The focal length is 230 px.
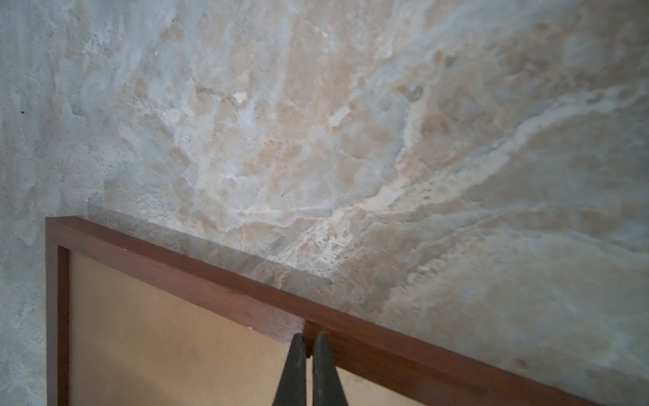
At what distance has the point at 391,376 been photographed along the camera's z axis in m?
0.089

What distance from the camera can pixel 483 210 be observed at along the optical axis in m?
0.086

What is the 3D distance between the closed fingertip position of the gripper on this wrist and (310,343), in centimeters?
0.4

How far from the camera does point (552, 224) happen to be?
0.080 metres

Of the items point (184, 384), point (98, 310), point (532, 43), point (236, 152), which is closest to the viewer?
point (532, 43)

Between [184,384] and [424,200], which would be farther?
[184,384]

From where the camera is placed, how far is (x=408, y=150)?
9.3cm

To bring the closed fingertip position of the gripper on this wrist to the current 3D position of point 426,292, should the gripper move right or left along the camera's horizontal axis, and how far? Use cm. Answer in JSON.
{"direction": "right", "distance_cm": 4.8}

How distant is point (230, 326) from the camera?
126 millimetres

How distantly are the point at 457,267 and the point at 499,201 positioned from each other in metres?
0.028

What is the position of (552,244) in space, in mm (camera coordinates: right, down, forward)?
(84, 8, 80)

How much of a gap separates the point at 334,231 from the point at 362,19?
0.085 m

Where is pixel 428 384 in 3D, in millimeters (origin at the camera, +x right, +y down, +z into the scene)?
(43, 58, 85)

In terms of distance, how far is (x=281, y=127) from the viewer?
0.363ft

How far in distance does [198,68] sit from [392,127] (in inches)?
4.28

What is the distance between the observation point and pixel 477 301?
8.9cm

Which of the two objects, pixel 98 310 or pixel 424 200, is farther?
pixel 98 310

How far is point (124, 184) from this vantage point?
0.151m

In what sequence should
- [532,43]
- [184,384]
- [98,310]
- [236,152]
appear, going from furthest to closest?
[98,310], [184,384], [236,152], [532,43]

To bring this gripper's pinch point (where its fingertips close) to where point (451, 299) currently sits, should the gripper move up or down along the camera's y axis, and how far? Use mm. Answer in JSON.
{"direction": "up", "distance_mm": 19}

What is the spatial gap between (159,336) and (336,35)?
0.616 feet

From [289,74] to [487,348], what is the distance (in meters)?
0.138

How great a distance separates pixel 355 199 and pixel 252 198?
0.054 metres

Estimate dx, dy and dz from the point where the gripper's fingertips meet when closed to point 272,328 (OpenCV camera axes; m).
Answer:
(-0.018, -0.003, 0.010)

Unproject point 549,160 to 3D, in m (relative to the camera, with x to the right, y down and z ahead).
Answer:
(0.082, -0.019, 0.079)

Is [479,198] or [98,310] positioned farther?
[98,310]

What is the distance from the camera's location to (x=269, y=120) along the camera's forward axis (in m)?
0.112
